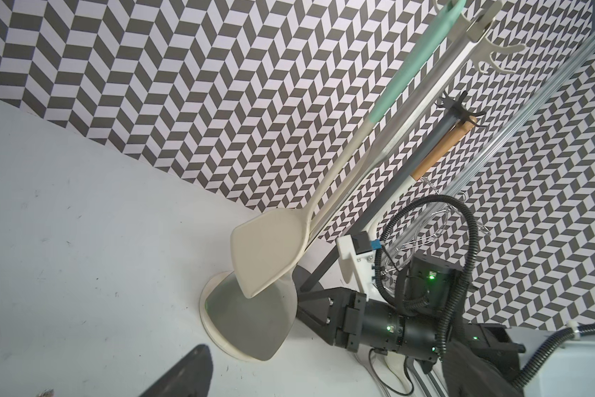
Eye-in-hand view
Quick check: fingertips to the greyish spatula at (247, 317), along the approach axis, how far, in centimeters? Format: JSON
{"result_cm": 14.2}
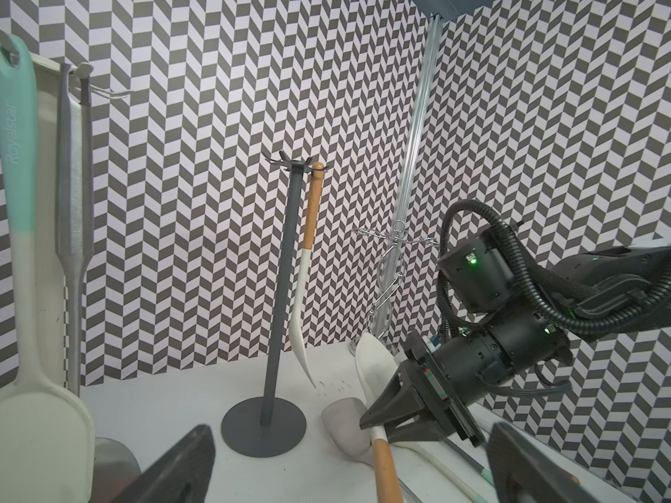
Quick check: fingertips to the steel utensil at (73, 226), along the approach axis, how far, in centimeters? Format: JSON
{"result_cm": 14.3}
